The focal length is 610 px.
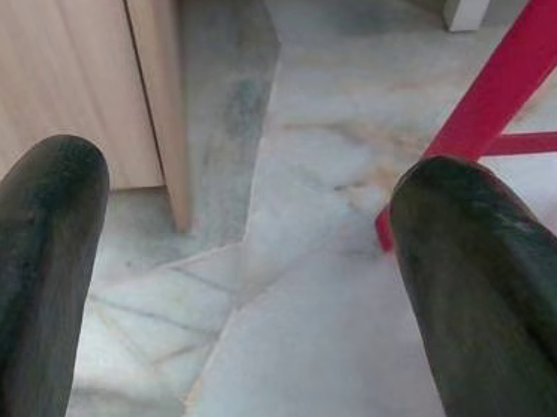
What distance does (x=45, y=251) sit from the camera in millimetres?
67

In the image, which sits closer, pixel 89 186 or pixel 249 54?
pixel 89 186

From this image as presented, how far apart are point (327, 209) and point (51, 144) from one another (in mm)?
564

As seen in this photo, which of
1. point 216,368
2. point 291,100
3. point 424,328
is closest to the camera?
point 424,328

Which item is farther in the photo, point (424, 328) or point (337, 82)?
point (337, 82)

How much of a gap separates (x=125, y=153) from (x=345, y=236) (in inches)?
9.91

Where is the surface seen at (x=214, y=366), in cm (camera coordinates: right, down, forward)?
(-5.9, 14.4, 56.4)

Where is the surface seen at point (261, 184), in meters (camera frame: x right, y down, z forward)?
(-0.020, -0.026, 0.668)

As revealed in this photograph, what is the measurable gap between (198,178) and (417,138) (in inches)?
10.12

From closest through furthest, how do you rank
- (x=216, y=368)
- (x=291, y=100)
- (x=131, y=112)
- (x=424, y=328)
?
1. (x=424, y=328)
2. (x=131, y=112)
3. (x=216, y=368)
4. (x=291, y=100)

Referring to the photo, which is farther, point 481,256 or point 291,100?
point 291,100

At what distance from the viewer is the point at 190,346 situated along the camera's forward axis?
0.573 meters

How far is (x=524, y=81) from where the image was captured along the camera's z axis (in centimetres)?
39.1

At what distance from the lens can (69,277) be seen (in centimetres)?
7.8

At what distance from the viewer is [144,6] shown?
360 mm

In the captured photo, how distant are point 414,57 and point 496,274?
0.761m

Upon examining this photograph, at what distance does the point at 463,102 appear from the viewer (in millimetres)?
473

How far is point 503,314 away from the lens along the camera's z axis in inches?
2.87

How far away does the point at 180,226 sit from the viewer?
0.619 metres

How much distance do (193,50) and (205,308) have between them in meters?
0.362

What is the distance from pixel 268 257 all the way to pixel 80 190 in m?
0.537

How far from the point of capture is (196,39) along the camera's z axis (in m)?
0.792

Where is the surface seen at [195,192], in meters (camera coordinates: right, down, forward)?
(-0.091, -0.018, 0.660)
